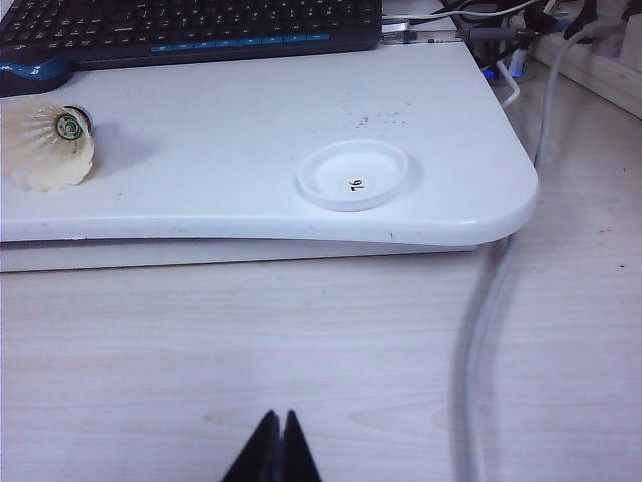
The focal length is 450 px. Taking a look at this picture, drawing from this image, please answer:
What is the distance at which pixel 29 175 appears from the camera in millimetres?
315

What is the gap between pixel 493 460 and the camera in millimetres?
210

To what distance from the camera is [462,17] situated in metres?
0.507

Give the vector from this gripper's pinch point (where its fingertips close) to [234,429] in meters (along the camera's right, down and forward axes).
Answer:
(-0.038, 0.058, 0.135)

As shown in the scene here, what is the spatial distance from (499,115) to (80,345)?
1.031 ft

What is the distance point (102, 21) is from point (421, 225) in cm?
44.7

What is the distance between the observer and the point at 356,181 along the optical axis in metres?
0.279

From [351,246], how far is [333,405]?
0.099m

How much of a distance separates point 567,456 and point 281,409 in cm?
13.6

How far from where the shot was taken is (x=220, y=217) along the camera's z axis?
270 mm

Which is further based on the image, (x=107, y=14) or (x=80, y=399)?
(x=107, y=14)

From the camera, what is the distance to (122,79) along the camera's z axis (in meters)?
0.452

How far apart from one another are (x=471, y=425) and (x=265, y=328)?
12.5cm

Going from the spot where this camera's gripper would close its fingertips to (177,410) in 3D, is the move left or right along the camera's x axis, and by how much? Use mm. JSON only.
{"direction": "left", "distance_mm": 70}

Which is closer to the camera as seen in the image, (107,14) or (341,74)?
(341,74)

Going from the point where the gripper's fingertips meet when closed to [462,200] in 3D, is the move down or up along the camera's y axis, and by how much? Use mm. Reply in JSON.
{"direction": "up", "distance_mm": 59}

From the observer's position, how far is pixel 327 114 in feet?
1.161

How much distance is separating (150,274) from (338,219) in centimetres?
14.7

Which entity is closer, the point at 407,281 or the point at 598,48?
the point at 407,281

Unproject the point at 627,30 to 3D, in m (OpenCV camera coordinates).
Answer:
(0.280, -0.194, 0.423)

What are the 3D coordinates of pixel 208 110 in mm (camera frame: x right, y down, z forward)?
(-98, -107, 380)

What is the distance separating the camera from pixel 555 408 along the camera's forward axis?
0.737ft

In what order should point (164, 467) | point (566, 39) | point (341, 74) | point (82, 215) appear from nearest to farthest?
1. point (164, 467)
2. point (82, 215)
3. point (341, 74)
4. point (566, 39)

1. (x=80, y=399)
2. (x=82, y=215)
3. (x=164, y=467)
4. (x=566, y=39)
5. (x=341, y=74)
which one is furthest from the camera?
(x=566, y=39)

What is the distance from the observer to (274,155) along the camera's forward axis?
0.316 meters

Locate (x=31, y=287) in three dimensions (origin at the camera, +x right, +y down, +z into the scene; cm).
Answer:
(-20.6, 3.4, 32.0)

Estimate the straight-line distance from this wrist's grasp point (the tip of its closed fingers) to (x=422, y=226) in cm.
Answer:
17.2
